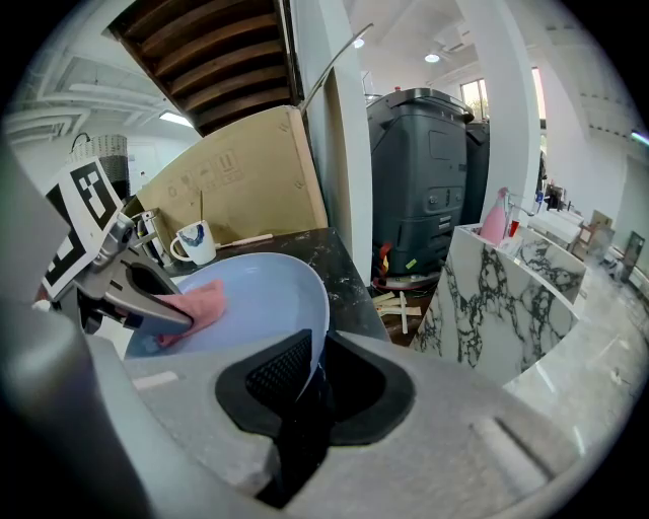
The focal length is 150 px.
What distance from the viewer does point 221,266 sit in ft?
0.700

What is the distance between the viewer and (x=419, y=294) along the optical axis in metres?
0.794

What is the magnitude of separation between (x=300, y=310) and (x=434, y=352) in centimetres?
77.9

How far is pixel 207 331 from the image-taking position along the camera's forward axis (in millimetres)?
148

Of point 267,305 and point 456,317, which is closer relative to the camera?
point 267,305

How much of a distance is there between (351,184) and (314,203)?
0.825 ft

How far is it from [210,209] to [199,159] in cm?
12.3

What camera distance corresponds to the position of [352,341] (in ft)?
0.283

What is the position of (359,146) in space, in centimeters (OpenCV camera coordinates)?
(13.6, -39.3, 46.7)

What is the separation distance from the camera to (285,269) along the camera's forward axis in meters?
0.197

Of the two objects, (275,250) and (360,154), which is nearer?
(275,250)

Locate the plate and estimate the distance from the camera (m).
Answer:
[258,295], 0.191 m

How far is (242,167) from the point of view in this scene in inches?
11.06

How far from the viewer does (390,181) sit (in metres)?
0.639

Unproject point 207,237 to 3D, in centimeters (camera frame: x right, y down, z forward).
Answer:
(-26.4, -4.6, 30.8)

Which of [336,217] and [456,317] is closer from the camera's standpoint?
[456,317]

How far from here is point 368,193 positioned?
554 mm

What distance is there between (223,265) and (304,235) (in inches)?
8.04
